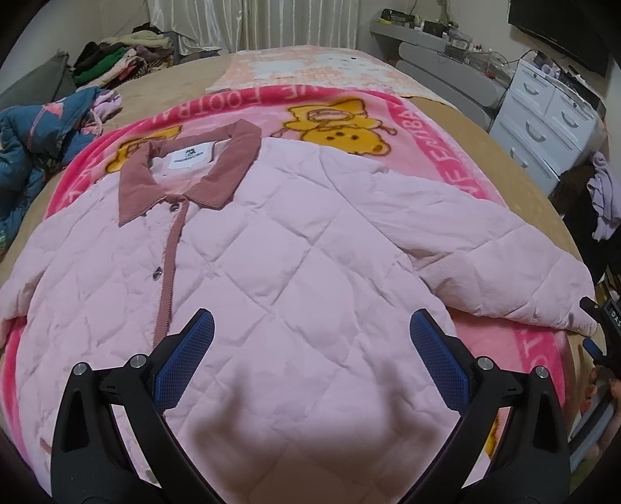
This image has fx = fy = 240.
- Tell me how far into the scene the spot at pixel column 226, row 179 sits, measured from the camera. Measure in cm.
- About 27.3 centimetres from the camera.
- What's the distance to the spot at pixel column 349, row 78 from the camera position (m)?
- About 0.633 metres.
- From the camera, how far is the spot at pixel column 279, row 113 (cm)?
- Estimated at 44.0 centimetres.
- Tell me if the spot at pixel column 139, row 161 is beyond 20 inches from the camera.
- no
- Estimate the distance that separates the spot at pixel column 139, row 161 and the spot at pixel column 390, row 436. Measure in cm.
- 44.9 centimetres or so.
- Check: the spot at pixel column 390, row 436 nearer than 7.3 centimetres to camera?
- no
